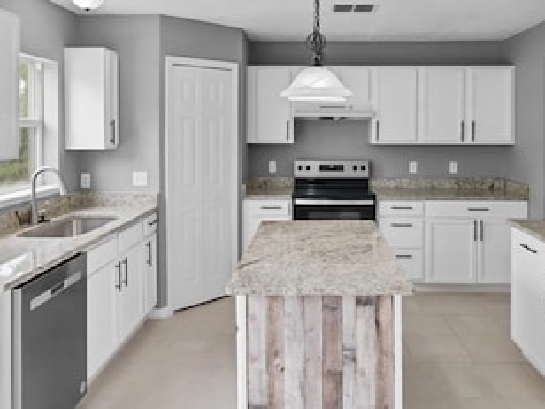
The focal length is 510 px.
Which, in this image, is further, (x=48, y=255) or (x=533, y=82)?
(x=533, y=82)

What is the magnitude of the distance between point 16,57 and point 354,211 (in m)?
3.10

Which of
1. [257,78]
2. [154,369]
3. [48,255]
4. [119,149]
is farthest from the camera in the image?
[257,78]

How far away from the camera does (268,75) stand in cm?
495

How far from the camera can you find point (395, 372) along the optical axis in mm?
2161

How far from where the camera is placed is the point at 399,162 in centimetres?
533

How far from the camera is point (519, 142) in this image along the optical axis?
15.8ft

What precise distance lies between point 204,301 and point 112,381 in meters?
1.36

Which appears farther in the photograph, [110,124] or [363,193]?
[363,193]

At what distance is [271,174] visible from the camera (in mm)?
5430

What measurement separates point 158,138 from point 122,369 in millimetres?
1711

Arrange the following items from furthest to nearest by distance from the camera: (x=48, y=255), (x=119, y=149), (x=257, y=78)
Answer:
(x=257, y=78) → (x=119, y=149) → (x=48, y=255)

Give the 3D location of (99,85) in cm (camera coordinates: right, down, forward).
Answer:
(-131, -92, 387)

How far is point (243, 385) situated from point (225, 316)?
7.06ft

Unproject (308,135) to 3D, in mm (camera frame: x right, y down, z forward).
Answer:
(395, -753, 5336)

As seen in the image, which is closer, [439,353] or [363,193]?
[439,353]

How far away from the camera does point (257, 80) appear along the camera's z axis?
4.98 m

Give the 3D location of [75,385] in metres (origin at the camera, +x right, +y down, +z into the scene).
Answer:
(-1.04, 0.93, 2.91)

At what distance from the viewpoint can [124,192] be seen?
423cm

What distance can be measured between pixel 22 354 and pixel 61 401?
0.50m

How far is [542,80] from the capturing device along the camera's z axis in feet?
13.8

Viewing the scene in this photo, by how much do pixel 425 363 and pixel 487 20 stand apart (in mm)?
2833

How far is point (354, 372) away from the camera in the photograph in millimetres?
2174
